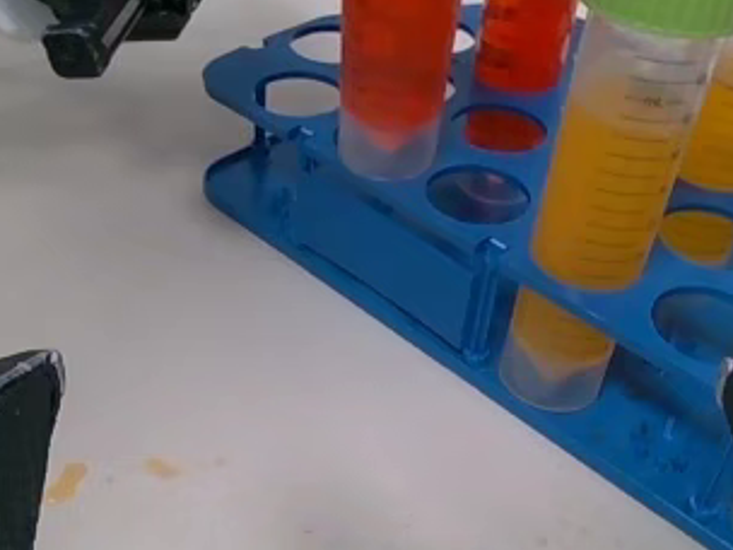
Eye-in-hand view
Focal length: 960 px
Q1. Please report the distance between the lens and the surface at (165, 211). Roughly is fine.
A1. 32 cm

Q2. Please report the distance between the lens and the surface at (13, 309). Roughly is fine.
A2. 28 cm

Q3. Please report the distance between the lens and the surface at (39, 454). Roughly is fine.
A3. 9 cm

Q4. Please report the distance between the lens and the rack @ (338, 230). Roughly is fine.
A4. 28 cm

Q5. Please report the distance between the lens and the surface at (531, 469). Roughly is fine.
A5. 25 cm

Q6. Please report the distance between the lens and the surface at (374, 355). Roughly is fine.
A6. 28 cm

